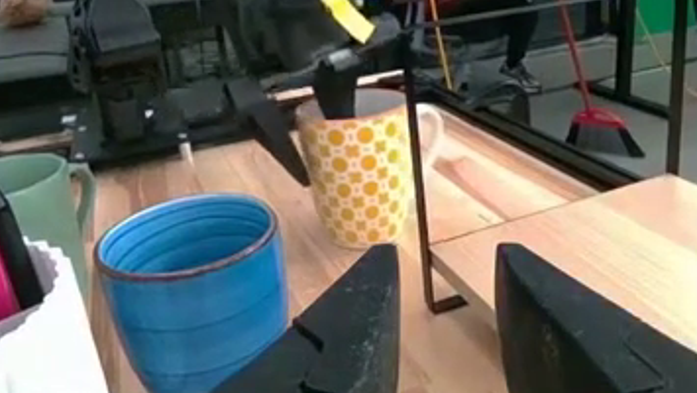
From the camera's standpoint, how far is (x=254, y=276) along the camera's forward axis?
299mm

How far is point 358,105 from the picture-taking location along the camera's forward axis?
49.5 cm

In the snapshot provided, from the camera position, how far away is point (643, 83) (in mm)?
3323

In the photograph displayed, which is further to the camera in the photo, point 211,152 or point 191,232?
point 211,152

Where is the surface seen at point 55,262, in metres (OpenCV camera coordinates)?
(-0.115, 0.026, 0.263)

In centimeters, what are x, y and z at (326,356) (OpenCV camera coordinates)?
(-0.2, 1.6, 6.7)

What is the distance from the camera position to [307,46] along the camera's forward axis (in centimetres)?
43.3

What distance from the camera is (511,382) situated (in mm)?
94

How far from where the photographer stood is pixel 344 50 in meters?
0.454

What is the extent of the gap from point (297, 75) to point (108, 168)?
34.1 centimetres

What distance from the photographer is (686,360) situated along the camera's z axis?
0.065 metres

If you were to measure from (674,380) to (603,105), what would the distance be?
11.143 feet

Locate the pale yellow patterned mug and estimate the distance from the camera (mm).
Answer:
(364, 173), 453 mm

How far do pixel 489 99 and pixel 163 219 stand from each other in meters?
0.499

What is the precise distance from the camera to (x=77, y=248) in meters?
0.478

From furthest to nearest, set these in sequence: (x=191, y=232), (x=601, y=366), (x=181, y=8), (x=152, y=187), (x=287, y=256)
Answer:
(x=181, y=8) > (x=152, y=187) > (x=287, y=256) > (x=191, y=232) > (x=601, y=366)

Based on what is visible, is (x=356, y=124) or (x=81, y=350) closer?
(x=81, y=350)

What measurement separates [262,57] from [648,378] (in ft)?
1.334
